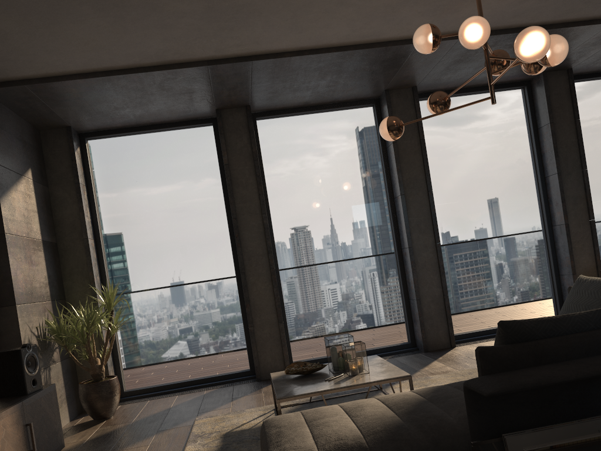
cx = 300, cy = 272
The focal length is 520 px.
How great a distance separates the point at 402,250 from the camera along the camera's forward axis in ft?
20.0

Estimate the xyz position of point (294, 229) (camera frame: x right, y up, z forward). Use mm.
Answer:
(-65, 509, 6033)

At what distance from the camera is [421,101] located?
621 centimetres

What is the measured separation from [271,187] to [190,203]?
3.10 feet

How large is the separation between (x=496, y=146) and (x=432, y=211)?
1274mm

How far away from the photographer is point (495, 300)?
20.6 ft

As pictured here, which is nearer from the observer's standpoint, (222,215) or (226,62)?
(226,62)

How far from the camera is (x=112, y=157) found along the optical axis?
19.1ft

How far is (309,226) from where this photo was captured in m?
6.05

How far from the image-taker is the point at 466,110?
6275mm

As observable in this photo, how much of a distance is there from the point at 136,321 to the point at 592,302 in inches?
177

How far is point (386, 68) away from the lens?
5203 millimetres

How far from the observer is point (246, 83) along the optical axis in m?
5.05

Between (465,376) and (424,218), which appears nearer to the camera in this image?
(465,376)

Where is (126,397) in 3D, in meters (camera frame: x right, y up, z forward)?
(-1.92, -1.37, 5.71)

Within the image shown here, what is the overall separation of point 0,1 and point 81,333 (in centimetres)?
278

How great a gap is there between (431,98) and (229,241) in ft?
9.10

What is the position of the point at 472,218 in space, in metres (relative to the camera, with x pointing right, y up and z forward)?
(2.08, 0.66, 6.27)

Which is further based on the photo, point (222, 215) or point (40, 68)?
point (222, 215)

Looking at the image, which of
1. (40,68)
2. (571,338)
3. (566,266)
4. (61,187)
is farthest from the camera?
(566,266)

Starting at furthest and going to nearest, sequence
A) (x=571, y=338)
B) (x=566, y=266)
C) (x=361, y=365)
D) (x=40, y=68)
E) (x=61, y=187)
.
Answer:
(x=566, y=266) > (x=61, y=187) > (x=40, y=68) > (x=361, y=365) > (x=571, y=338)

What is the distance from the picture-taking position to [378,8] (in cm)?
403

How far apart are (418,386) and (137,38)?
3548mm
